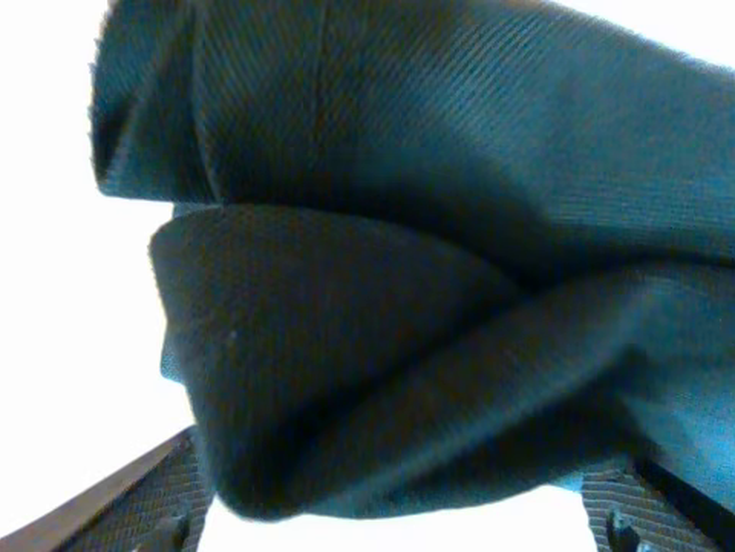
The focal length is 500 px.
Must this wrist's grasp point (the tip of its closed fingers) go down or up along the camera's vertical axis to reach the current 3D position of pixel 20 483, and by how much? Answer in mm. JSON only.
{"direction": "down", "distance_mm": 78}

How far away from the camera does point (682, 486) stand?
0.221 ft

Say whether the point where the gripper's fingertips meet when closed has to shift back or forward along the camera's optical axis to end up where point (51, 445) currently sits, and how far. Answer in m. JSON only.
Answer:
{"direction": "forward", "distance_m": 0.137}

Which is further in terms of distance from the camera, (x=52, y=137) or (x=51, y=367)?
(x=51, y=367)

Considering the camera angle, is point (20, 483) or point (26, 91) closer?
point (26, 91)

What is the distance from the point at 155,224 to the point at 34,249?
1.65 inches

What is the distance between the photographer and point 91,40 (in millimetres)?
93

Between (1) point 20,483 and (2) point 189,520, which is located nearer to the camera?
(2) point 189,520

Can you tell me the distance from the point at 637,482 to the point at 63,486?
11.45 inches

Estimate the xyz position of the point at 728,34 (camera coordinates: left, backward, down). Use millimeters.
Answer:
(-53, -69, -35)

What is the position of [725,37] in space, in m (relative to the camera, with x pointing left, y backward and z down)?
(-0.053, -0.069, -0.035)

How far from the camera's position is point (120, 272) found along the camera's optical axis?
0.450 feet

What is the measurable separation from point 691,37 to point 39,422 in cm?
25.5

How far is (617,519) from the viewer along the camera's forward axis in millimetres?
79

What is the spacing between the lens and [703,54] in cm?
7.1

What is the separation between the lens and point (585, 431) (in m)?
0.09

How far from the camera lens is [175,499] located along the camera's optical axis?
82mm

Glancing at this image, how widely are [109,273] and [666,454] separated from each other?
14.0 cm

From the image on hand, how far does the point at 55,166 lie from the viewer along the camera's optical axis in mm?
116

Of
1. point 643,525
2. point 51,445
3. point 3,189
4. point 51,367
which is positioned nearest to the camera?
point 643,525

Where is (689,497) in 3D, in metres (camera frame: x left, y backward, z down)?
(-0.044, -0.064, 0.030)

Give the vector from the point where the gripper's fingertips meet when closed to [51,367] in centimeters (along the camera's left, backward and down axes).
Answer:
(11.7, -8.7, -0.2)

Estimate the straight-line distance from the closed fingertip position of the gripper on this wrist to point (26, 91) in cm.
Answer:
10.3

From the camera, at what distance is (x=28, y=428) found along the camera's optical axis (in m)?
0.22

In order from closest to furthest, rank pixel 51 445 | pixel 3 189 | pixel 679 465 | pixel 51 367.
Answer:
pixel 679 465
pixel 3 189
pixel 51 367
pixel 51 445

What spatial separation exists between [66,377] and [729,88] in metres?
0.21

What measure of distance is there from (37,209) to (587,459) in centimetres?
13.6
